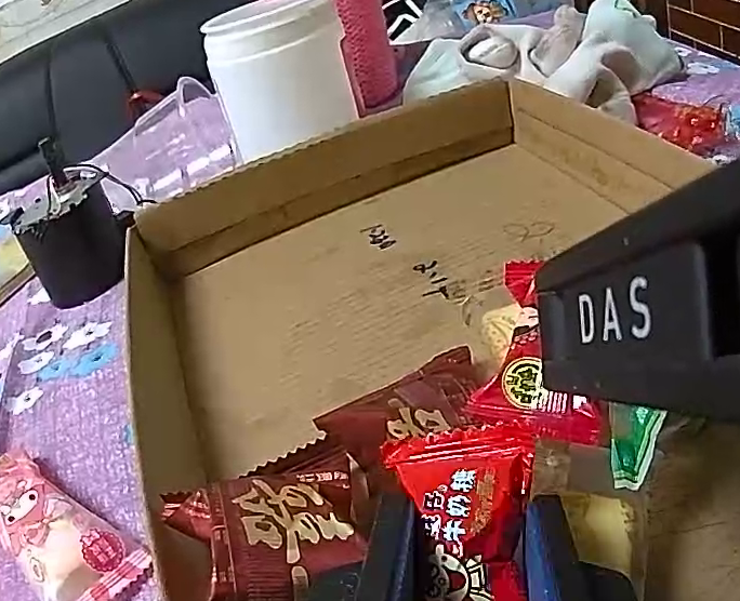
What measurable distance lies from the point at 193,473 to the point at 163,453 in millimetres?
14

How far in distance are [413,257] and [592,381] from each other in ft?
0.67

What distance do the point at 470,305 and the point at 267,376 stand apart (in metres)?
0.08

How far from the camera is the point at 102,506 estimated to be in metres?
0.21

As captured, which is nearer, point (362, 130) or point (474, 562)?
point (474, 562)

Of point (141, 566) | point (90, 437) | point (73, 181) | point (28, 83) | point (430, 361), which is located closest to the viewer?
point (141, 566)

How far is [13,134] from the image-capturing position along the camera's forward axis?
49.98 inches

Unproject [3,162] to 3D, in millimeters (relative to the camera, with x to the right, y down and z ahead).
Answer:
(-810, -306, 1280)

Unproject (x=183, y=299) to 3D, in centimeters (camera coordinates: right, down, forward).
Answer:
(-8.7, -0.1, 30.3)

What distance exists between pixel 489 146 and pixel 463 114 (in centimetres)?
2.4

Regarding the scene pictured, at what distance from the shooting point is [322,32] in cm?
36.0

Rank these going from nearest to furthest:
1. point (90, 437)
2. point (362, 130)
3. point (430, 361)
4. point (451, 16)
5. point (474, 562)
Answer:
point (474, 562)
point (430, 361)
point (90, 437)
point (362, 130)
point (451, 16)

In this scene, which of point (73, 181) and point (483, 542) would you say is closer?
point (483, 542)

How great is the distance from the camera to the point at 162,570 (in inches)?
5.54

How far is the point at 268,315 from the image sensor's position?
0.27 meters

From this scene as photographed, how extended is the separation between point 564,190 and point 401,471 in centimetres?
20.8

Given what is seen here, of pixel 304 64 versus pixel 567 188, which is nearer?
pixel 567 188

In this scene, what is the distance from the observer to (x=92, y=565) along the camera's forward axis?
0.595ft

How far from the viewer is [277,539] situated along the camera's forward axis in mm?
131

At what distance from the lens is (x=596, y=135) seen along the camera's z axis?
10.88 inches

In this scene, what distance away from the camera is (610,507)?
13.0 cm

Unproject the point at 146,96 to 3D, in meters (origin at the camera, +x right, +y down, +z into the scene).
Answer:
(-0.391, -0.350, 1.065)

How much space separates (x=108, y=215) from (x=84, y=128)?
1071mm
